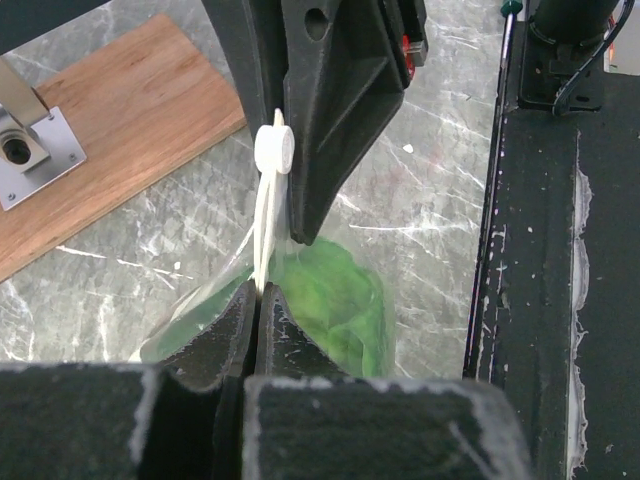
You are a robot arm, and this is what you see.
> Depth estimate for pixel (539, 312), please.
13.5 inches
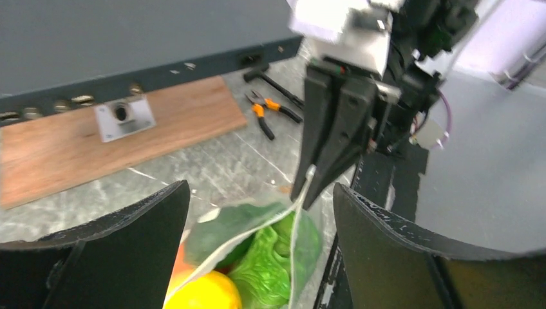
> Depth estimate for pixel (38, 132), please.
20.8 inches
